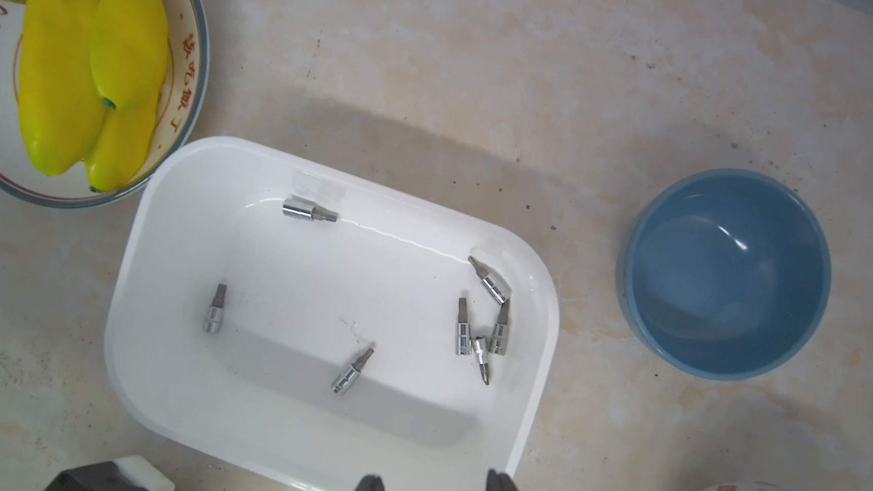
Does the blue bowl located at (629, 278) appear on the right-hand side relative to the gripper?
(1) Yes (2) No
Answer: 1
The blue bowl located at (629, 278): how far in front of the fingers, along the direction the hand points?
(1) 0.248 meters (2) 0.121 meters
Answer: 2
